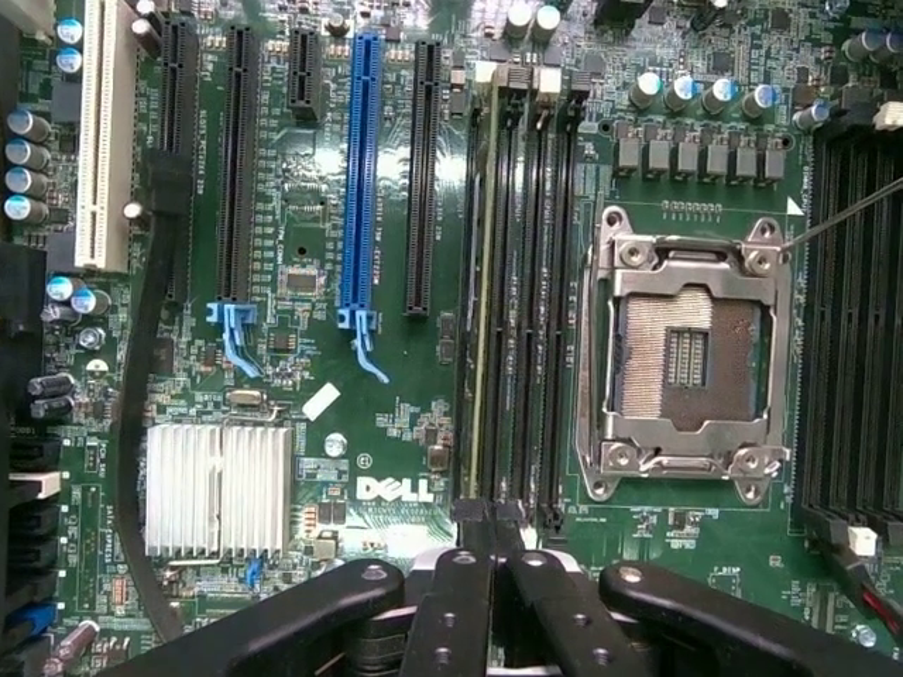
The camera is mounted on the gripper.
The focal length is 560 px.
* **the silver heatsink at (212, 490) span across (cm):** 4.4
